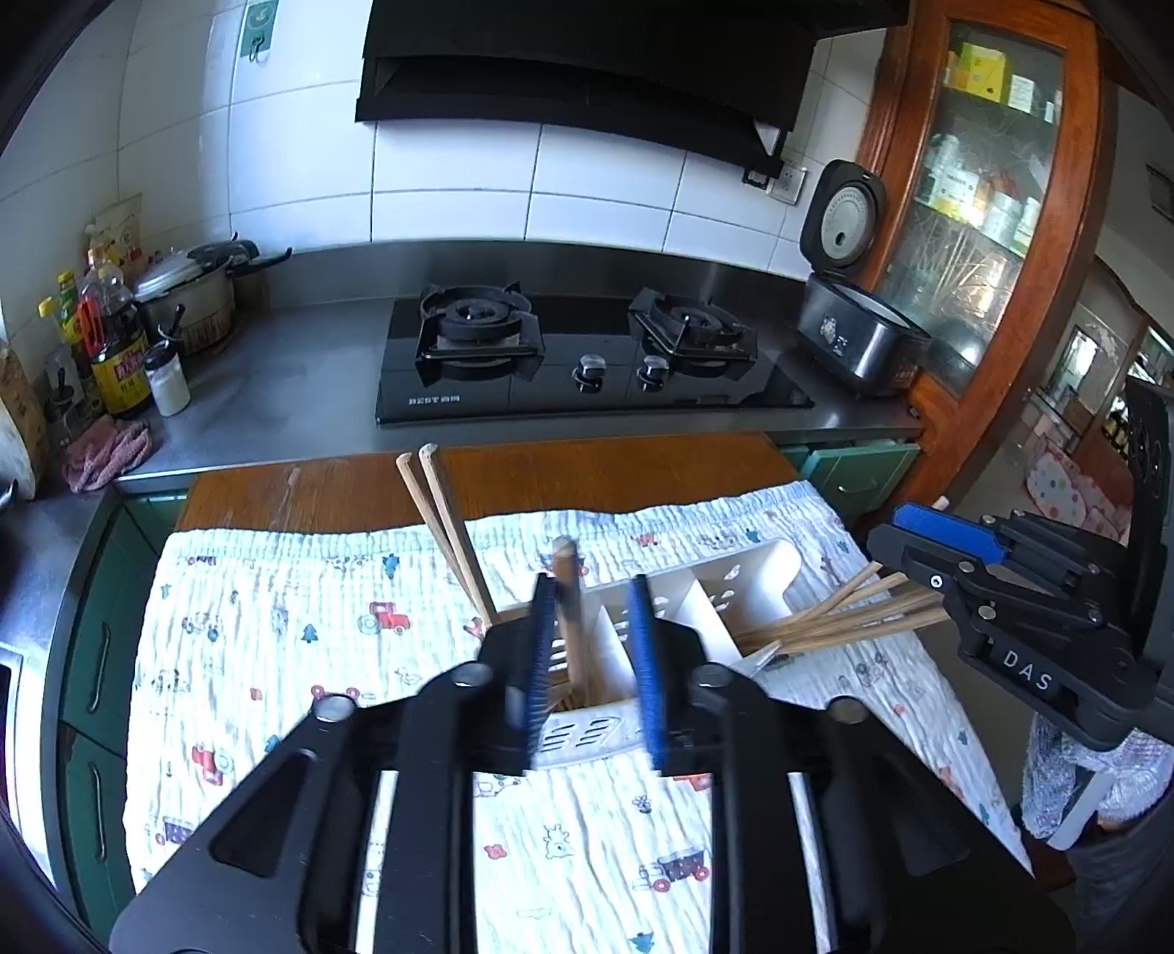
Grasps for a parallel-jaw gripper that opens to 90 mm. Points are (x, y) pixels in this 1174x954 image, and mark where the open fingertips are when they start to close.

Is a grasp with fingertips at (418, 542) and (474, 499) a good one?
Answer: Yes

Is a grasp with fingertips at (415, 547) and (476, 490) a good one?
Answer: Yes

